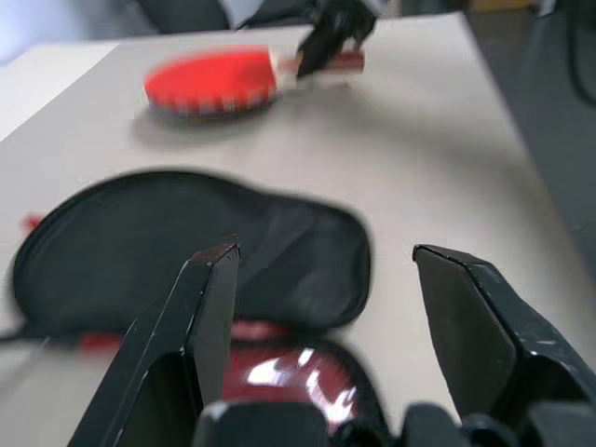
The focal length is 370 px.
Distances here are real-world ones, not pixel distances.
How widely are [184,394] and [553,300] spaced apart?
236 mm

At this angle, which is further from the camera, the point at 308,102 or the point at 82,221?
the point at 308,102

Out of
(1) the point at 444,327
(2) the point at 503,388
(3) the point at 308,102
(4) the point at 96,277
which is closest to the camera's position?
(2) the point at 503,388

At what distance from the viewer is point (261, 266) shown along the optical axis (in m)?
0.262

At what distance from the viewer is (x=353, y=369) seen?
207 mm

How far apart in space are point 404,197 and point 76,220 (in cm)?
28.1

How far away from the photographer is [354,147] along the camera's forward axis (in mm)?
354

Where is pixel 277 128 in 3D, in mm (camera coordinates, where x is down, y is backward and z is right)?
(-105, -396, -23)

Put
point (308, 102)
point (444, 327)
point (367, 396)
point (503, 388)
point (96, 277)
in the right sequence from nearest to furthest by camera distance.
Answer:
point (503, 388) → point (444, 327) → point (367, 396) → point (96, 277) → point (308, 102)

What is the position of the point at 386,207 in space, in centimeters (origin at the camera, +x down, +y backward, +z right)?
(-1.4, -29.1, 7.0)

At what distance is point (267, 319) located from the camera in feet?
0.754

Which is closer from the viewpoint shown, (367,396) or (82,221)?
(367,396)

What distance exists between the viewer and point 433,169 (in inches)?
12.45

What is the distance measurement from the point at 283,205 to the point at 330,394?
0.498ft

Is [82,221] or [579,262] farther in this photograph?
[82,221]

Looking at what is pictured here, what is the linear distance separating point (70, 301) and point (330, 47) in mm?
337

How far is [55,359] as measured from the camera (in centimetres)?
23.1

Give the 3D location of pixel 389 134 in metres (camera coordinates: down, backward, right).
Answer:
(-0.090, -0.361, 0.090)

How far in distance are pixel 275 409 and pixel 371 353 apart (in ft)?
0.568

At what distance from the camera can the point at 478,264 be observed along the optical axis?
0.078m

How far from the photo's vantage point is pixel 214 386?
7.0 centimetres

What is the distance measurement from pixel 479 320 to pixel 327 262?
0.189 metres

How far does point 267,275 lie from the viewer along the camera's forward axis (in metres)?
0.256
